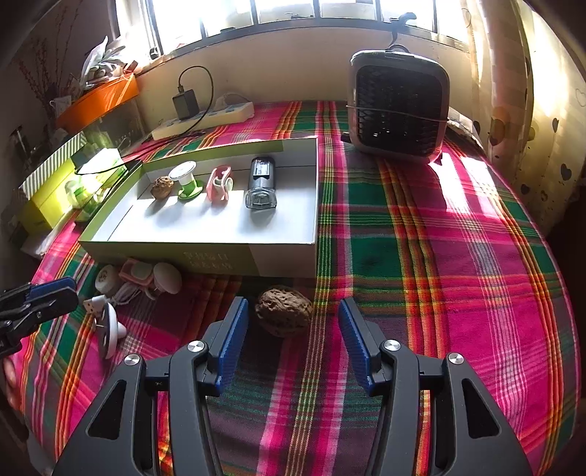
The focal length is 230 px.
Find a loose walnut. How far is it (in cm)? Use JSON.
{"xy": [284, 311], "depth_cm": 10.9}
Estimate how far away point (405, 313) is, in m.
0.125
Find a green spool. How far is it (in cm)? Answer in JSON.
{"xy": [188, 179], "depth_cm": 21.6}
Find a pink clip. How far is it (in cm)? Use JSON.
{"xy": [220, 185], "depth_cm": 21.7}
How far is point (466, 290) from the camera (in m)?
0.125
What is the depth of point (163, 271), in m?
0.140
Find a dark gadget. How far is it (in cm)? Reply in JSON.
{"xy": [260, 182], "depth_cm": 19.1}
